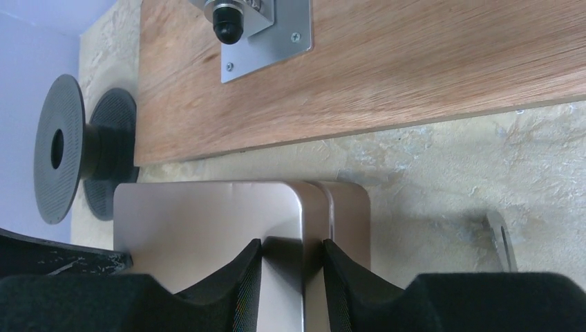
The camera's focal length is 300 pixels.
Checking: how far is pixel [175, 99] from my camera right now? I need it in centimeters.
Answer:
32.6
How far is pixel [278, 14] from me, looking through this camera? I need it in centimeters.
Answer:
23.7
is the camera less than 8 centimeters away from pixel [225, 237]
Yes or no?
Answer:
no
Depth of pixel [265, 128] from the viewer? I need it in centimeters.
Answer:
24.3
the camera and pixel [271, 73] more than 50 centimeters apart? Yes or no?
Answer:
no
